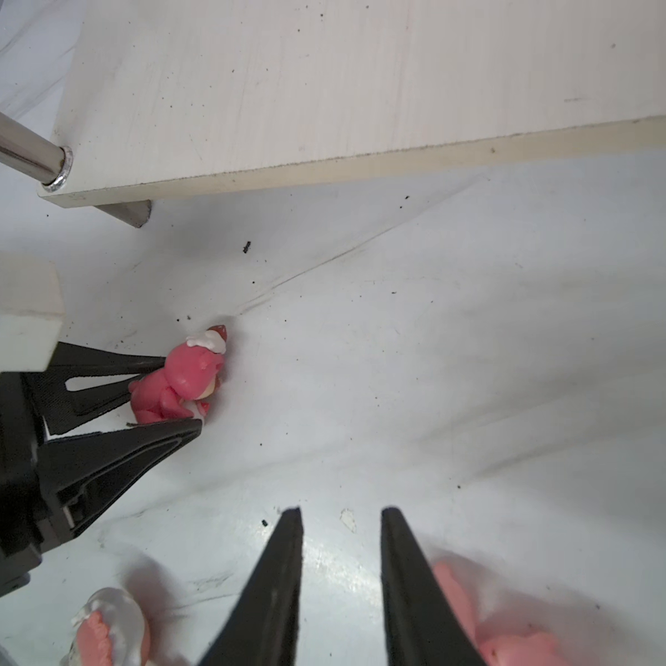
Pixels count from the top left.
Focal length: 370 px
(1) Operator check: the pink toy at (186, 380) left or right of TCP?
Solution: Confirmed: left.
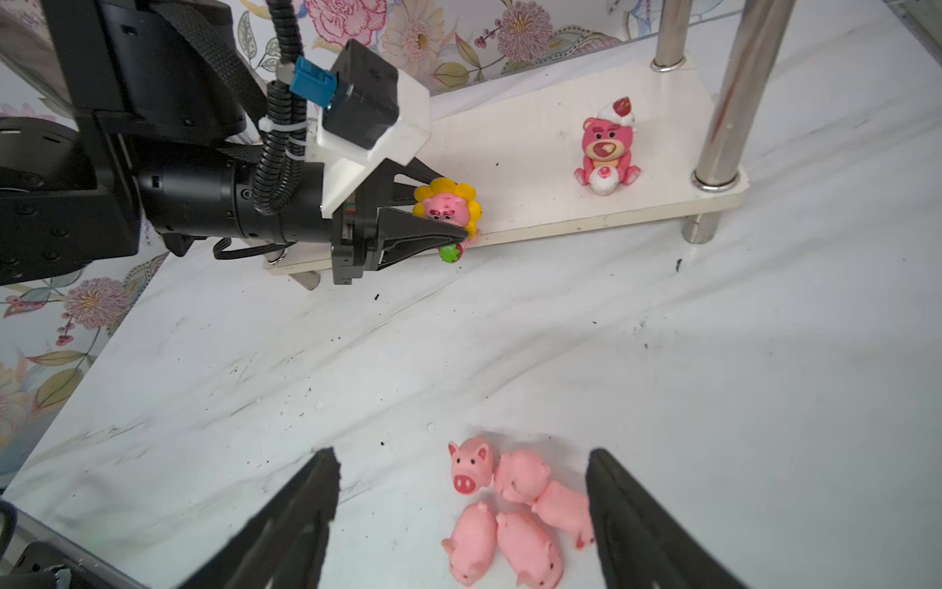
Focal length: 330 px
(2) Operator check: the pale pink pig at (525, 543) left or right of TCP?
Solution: Confirmed: right.
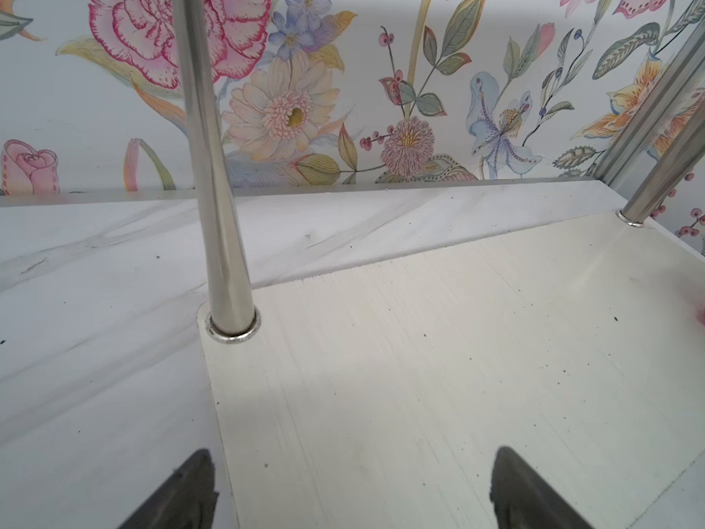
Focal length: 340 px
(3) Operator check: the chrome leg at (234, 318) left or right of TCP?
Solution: Confirmed: left.
